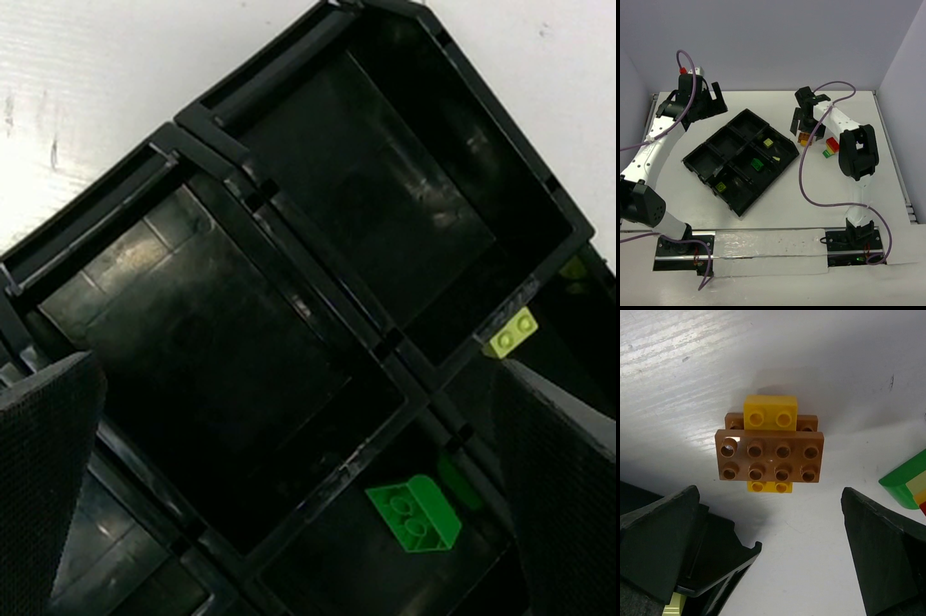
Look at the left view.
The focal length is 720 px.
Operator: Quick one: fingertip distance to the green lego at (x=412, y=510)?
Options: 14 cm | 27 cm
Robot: 27 cm
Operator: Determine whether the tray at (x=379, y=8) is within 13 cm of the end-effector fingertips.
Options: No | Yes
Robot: No
